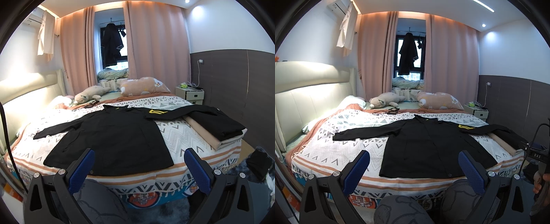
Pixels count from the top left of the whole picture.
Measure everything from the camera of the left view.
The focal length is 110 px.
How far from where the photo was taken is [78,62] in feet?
4.979

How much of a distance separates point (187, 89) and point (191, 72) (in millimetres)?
564

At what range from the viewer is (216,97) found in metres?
1.335

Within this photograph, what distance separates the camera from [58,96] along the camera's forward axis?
1368 mm

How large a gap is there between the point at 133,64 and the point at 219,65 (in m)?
1.438

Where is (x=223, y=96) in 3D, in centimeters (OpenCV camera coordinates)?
(123.8, -32.0, 118.5)

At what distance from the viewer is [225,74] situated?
41.06 inches

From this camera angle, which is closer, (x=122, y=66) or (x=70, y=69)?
(x=70, y=69)

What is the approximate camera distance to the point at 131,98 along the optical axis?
1.184 metres

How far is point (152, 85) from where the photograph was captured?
1324mm

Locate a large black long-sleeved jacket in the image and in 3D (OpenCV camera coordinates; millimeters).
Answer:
(112, 143), at (-124, 113, 463)

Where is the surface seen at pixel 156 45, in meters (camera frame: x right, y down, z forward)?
(0.311, -1.305, 1.581)

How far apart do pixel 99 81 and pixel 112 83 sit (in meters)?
0.276

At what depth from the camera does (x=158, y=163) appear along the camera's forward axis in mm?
342

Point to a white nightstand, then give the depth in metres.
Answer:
(189, 95), 1.570 metres

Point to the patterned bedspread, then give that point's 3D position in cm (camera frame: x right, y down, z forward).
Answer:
(182,136), at (20.8, 8.6, 47.8)

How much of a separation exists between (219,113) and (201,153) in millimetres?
325

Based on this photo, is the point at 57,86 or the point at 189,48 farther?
the point at 189,48

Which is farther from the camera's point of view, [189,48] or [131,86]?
[189,48]

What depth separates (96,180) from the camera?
12.28 inches
